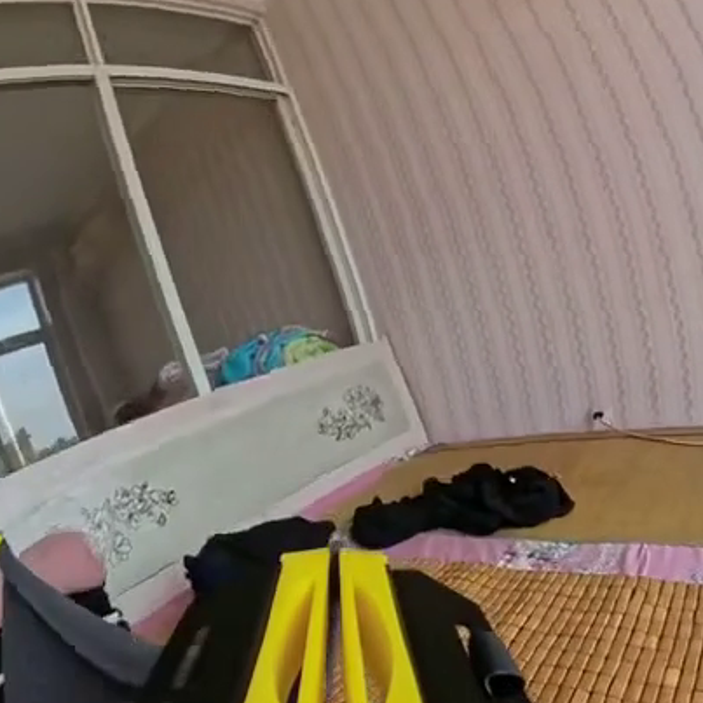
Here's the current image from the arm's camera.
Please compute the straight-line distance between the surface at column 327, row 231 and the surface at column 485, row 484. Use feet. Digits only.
4.9
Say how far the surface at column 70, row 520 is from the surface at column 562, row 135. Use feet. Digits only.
6.7
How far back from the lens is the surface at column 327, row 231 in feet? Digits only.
7.6
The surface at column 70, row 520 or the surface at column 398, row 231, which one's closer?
surface at column 70, row 520
